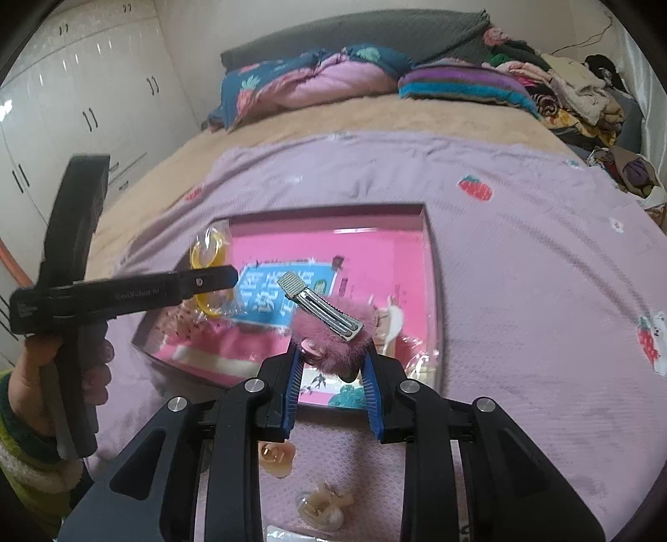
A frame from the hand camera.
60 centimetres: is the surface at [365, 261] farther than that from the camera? Nope
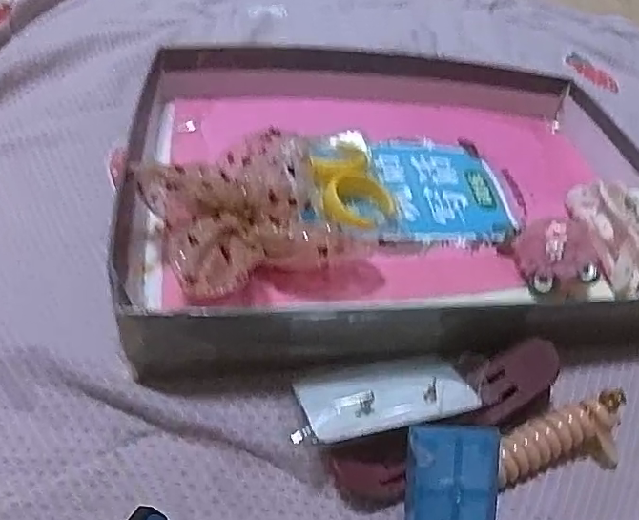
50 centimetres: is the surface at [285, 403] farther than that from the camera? Nope
